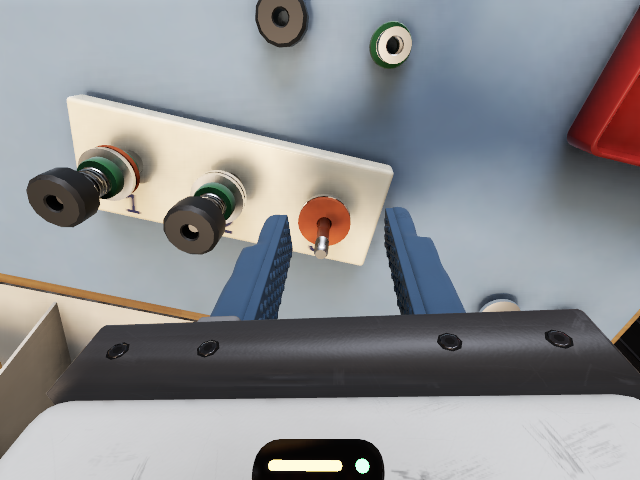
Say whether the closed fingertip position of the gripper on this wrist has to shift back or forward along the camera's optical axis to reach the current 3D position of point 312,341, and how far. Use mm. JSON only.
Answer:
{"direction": "back", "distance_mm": 92}

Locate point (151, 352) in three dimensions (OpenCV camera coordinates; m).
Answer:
(-0.037, 0.024, 0.073)

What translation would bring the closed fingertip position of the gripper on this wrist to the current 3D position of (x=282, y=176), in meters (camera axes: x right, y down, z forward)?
(-0.034, -0.039, 0.070)

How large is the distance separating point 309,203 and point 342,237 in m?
0.032

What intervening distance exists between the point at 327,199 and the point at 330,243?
31 millimetres

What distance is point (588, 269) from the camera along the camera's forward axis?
10.97 inches

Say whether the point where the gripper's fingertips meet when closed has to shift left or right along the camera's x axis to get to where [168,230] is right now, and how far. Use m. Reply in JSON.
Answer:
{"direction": "left", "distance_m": 0.088}

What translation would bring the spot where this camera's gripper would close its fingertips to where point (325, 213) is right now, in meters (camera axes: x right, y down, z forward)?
(-0.005, -0.012, 0.051)

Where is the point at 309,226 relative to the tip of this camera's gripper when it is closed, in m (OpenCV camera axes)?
(-0.015, -0.004, 0.056)

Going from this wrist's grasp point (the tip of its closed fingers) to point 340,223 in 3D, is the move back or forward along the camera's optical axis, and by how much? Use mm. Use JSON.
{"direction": "forward", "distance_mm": 53}

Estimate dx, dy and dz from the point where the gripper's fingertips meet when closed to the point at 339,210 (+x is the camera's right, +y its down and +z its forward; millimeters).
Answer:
(4, -13, 49)

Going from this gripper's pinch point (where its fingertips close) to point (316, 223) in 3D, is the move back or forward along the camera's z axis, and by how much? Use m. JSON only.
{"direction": "forward", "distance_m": 0.054}

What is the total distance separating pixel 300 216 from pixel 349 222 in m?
0.032

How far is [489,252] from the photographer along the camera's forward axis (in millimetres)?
276

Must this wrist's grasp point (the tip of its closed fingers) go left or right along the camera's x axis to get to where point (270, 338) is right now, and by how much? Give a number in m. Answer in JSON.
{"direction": "left", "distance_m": 0.019}

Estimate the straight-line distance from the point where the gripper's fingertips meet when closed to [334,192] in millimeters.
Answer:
79

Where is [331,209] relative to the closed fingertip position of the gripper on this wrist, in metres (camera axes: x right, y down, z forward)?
(-0.001, -0.014, 0.049)

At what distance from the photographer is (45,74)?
0.752 feet

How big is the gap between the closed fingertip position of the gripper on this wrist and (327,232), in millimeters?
39

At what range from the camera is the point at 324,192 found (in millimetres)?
238
